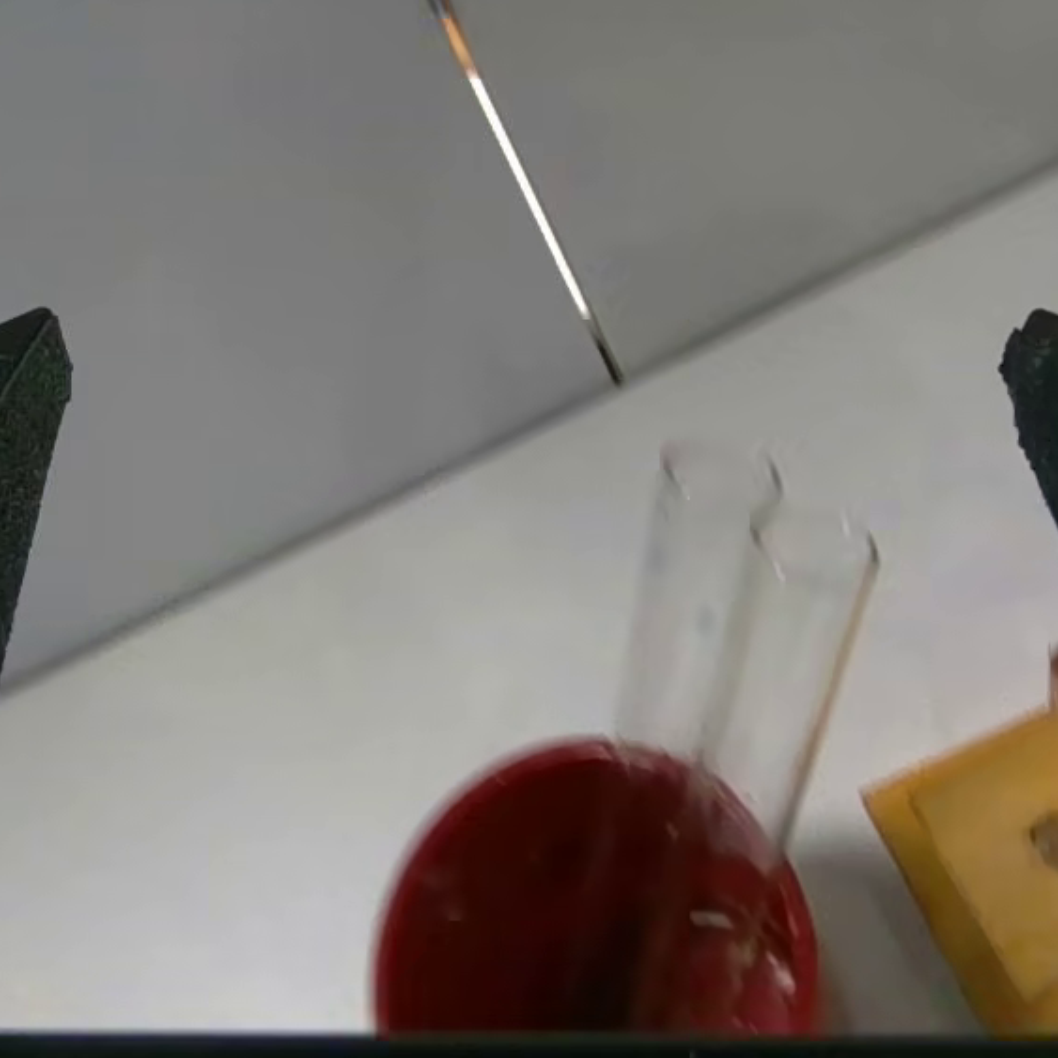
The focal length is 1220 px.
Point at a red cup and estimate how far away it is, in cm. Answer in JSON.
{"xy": [545, 871], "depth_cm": 26.1}
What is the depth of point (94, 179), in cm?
30.1
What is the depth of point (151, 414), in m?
0.36
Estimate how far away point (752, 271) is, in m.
0.39
